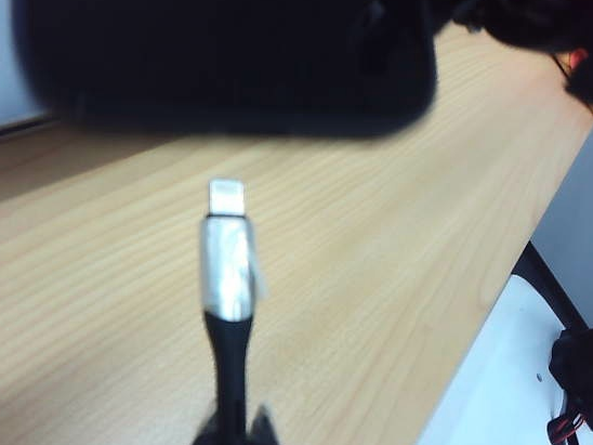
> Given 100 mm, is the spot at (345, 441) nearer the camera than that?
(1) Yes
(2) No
(2)
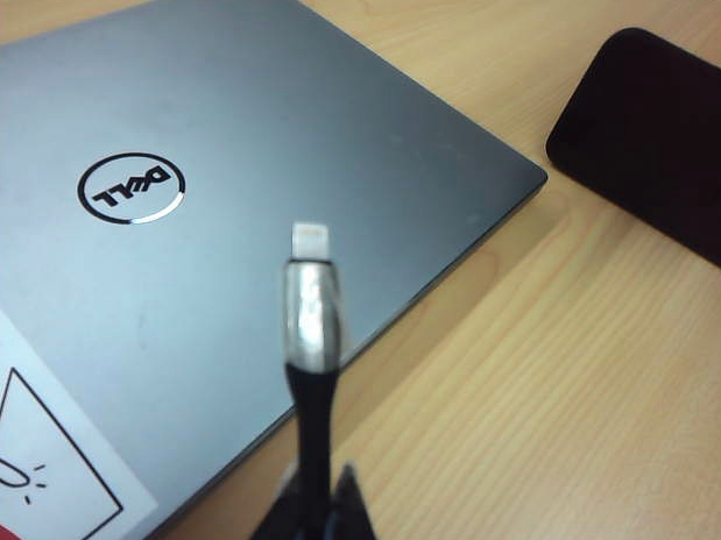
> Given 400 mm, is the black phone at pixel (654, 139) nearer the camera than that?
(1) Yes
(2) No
(1)
